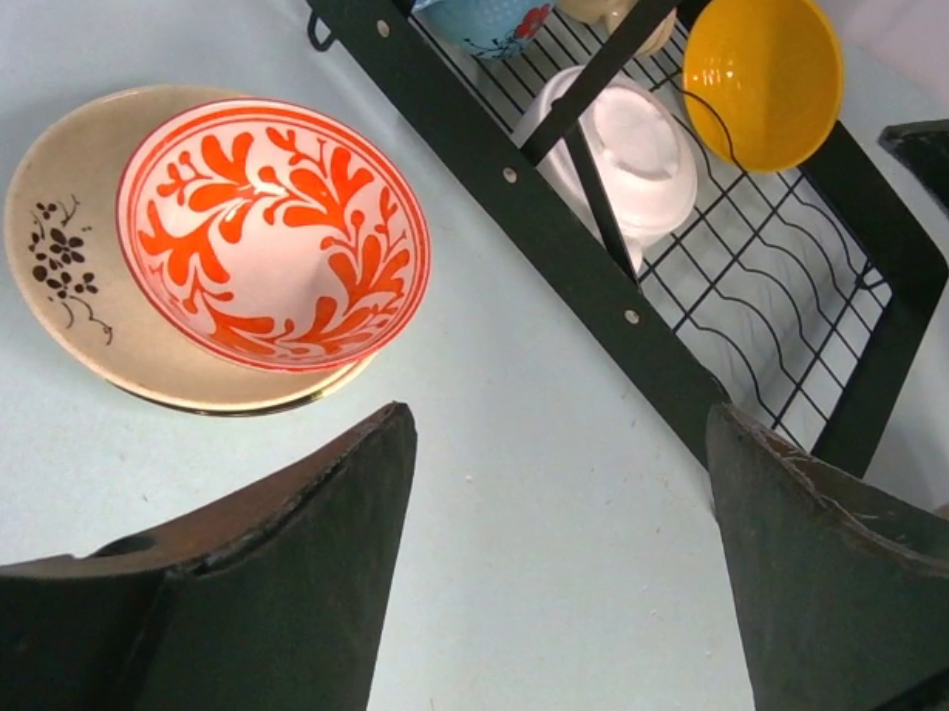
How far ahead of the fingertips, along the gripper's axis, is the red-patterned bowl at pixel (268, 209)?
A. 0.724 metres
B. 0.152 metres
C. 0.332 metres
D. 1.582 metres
B
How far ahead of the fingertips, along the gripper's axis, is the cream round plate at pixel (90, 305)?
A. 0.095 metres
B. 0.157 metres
A
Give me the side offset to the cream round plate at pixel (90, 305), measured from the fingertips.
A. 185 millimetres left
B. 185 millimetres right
A
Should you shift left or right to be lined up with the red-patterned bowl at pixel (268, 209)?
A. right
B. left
B
